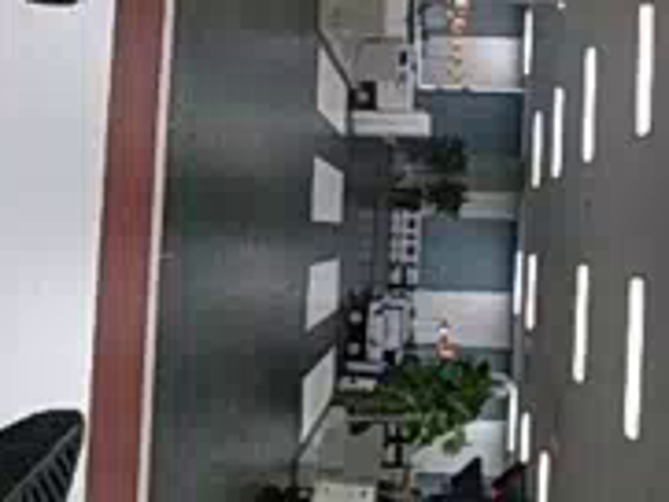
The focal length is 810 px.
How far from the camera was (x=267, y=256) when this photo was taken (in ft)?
17.249

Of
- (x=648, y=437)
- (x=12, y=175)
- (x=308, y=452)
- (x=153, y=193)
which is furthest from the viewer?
(x=308, y=452)

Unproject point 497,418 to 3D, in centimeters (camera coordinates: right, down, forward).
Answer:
(227.0, 231.4, 1108.1)

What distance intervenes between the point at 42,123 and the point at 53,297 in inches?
4.88

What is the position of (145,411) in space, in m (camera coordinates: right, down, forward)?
(-0.735, 0.632, 3.290)

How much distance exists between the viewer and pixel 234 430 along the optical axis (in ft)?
15.233

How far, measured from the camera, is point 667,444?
212.26 inches

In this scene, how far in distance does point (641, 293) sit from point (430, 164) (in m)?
4.891

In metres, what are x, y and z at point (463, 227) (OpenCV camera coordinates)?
(1.756, -0.328, 10.676)

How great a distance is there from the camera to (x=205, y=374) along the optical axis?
4064 mm

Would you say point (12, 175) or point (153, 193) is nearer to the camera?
point (12, 175)

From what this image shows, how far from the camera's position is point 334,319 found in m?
8.445

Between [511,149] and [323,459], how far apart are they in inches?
203.33

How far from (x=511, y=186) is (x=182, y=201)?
25.133 feet

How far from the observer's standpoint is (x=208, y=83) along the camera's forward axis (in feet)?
12.609

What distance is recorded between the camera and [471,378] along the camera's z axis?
9.411m

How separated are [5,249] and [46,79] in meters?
0.121

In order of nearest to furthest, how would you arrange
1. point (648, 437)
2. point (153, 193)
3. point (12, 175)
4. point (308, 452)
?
point (12, 175)
point (153, 193)
point (648, 437)
point (308, 452)

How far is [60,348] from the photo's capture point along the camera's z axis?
0.606 meters

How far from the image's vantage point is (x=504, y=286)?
1064.5 centimetres

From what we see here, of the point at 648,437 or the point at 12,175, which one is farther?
the point at 648,437

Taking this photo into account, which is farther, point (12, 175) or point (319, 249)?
point (319, 249)

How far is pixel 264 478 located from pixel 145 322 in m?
2.578
